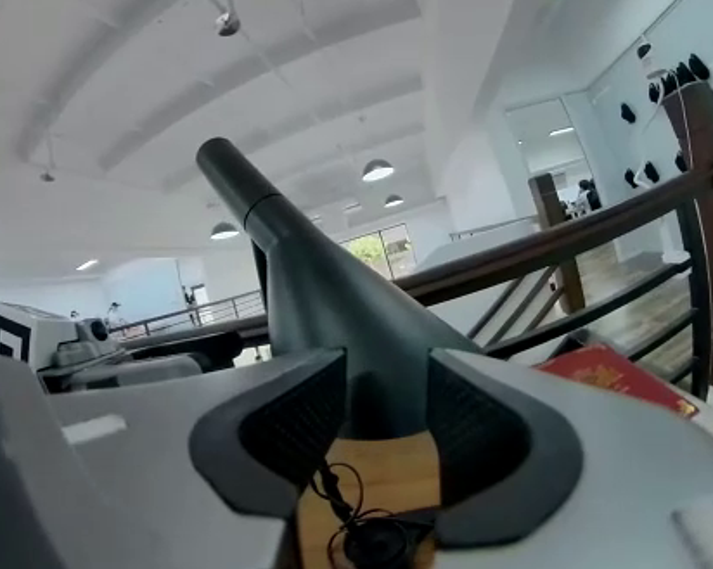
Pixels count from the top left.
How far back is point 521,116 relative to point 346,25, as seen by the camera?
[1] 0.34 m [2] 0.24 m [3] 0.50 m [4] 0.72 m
3
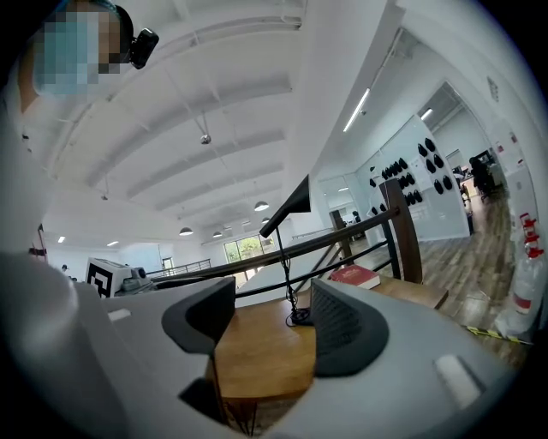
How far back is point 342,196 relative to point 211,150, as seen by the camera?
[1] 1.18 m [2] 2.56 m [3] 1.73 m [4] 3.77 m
1
